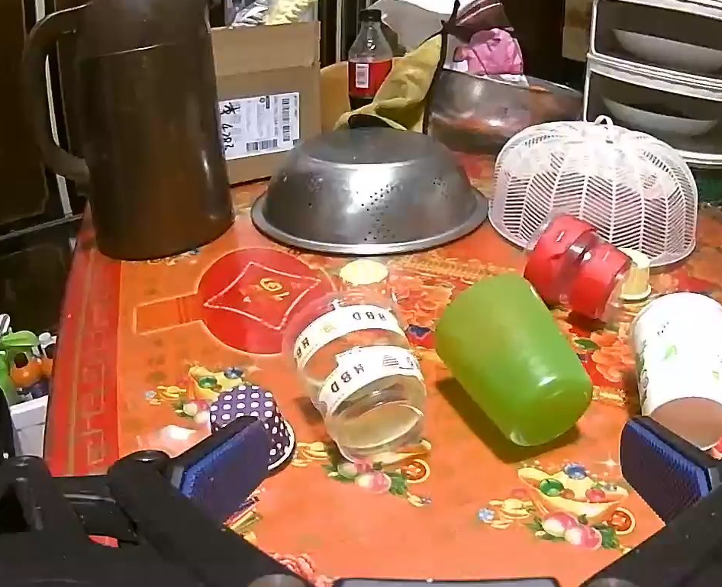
Question: What's the camera depth reading for the surface at (549, 397)?
Answer: 267 mm

Question: distance camera the surface at (64, 120)
Answer: 972 mm

Question: What's the depth to the surface at (388, 208)?
Answer: 516 mm

Question: Please give distance of the surface at (681, 184) from the surface at (302, 123).
Answer: 440 mm

Question: Tell me how far into the scene the surface at (302, 123) sits, measured from the camera.
Answer: 676 mm

Question: Give me the depth of the surface at (681, 184).
Answer: 457 mm

Question: What is the depth value of the surface at (476, 125)?
Answer: 738 mm

